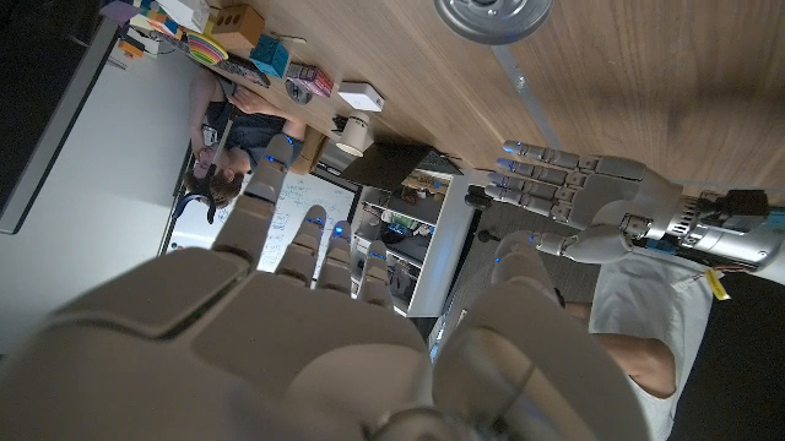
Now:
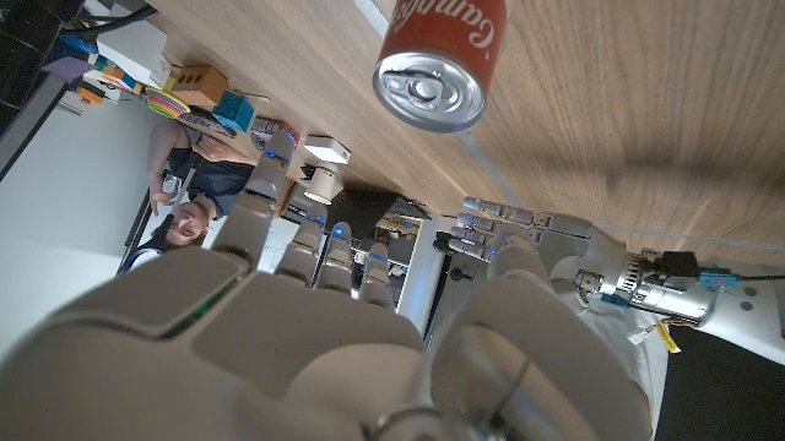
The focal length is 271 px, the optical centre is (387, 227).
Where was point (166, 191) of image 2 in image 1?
[206, 143]
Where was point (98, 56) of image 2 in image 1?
[142, 1]
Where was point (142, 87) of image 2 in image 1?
[183, 32]
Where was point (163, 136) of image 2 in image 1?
[200, 91]
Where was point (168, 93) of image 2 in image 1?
[208, 38]
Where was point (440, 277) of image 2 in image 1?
[468, 234]
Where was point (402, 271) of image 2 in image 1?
[429, 230]
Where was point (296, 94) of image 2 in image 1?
[334, 30]
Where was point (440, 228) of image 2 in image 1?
[473, 181]
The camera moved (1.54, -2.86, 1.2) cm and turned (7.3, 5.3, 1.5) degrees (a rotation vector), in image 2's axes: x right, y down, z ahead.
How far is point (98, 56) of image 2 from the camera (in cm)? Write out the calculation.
Same point in image 1: (142, 1)
Lens distortion: small, but non-square pixels can throw off triangulation
Depth ~ 52.1 cm
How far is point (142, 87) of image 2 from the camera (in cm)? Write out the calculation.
Same point in image 1: (183, 32)
Lens distortion: small, but non-square pixels can throw off triangulation
Depth ~ 61.0 cm
